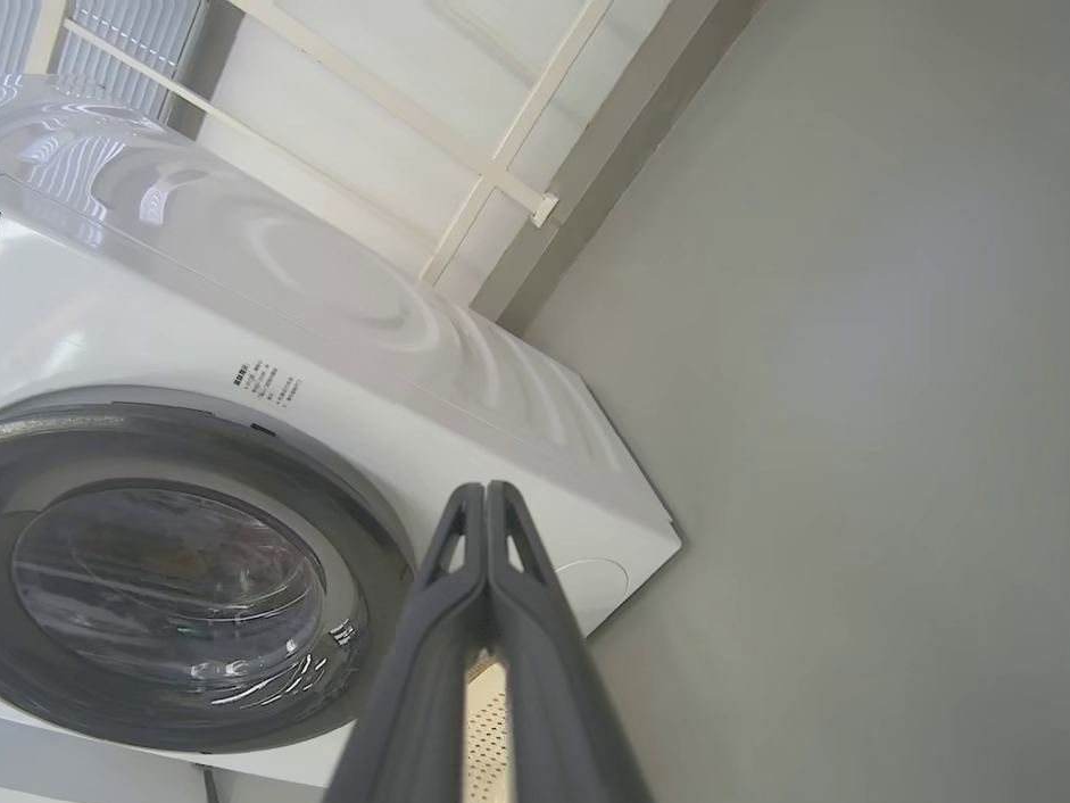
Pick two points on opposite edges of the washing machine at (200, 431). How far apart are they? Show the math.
Physical size ≈ 62.3 cm
Endpoints: (130, 745), (257, 182)
Size in the image = √((257 - 130)² + (745 - 182)²) = 577 px
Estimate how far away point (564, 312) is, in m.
1.142
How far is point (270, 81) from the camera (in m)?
0.969
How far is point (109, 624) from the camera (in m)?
0.584
